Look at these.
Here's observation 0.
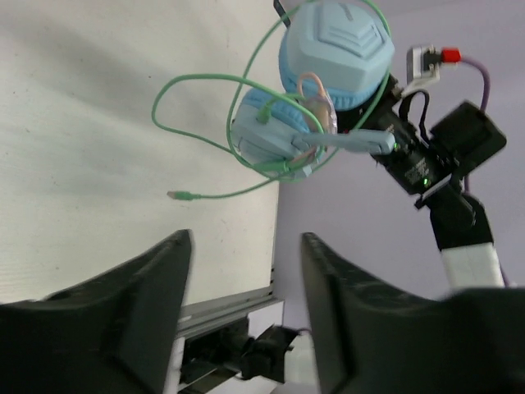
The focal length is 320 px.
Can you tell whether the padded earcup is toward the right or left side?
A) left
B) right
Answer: B)
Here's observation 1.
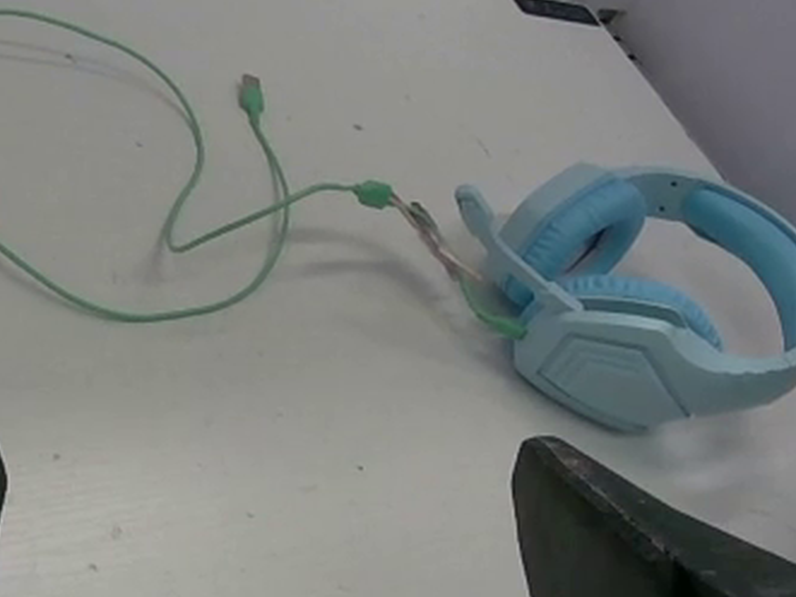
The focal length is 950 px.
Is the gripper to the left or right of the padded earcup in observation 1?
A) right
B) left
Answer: B)
